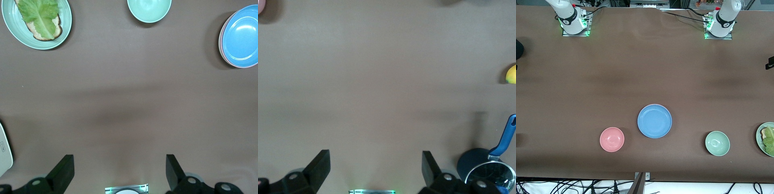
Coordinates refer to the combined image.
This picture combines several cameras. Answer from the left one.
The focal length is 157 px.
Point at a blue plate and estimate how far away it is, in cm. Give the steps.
Pixel: (243, 35)
Opposite edges: (238, 10), (238, 67)
Span in pixels = 67 - 10 = 57 px
Actual span: about 18.8 cm
Depth = focal length * actual span / span in pixels = 157 * 18.8 / 57 = 51.8 cm
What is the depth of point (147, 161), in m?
0.66
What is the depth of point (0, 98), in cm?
54.9
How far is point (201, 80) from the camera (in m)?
0.59
